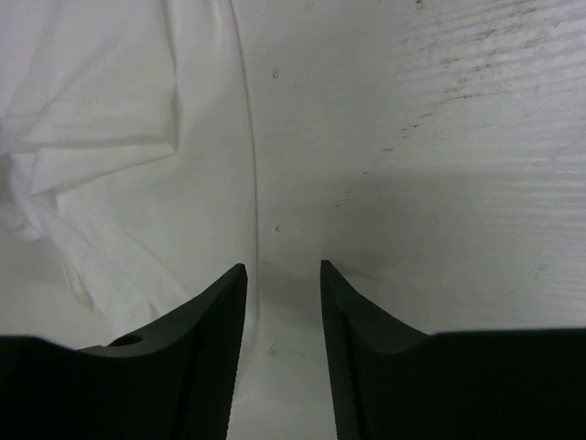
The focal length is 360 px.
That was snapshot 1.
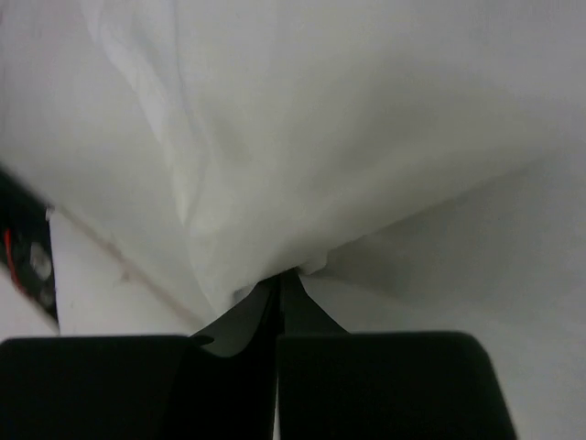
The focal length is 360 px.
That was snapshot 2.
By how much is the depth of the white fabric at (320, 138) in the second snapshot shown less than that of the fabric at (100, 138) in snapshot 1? 6.4 cm
